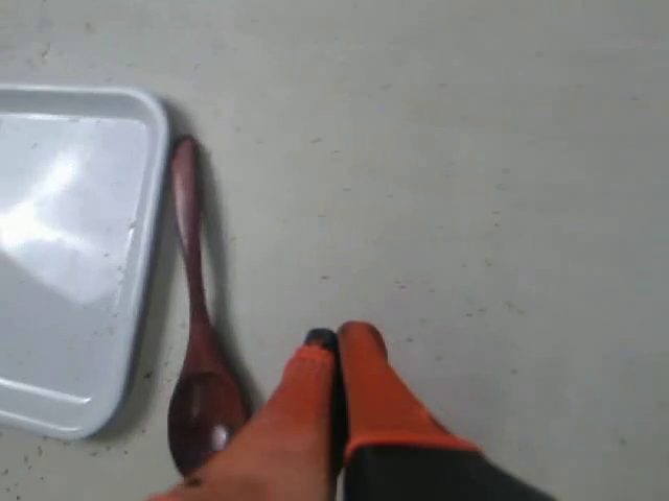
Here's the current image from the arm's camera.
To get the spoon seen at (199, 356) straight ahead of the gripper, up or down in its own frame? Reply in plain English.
To aim directly at the spoon seen at (199, 356), the end effector must shift, in its own frame, down.
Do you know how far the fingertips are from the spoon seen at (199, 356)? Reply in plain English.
From the end effector fingertips to the spoon seen at (199, 356) it is 15.3 cm.
